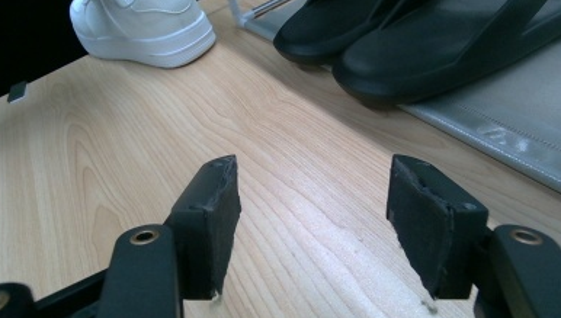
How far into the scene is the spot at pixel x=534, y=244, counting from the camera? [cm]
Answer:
6.2
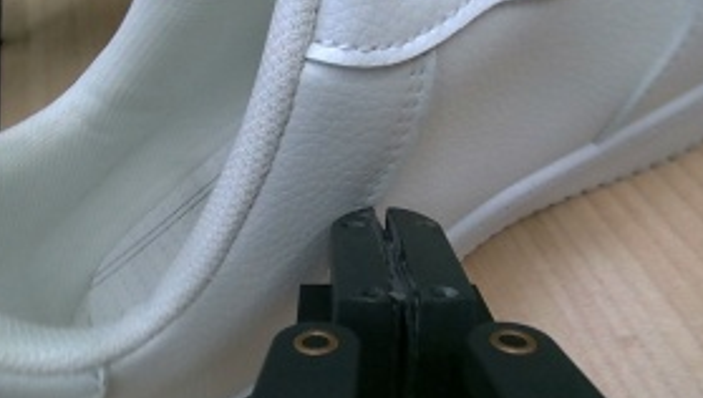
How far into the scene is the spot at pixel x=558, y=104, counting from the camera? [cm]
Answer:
13.7
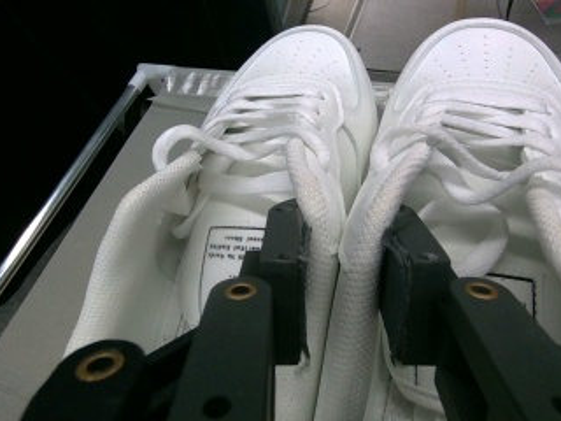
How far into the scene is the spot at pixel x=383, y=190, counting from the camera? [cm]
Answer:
9.5
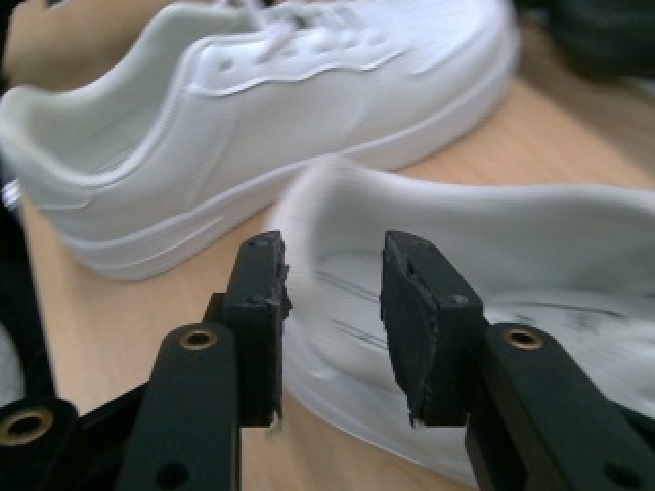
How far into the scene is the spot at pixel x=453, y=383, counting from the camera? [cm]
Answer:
7.9
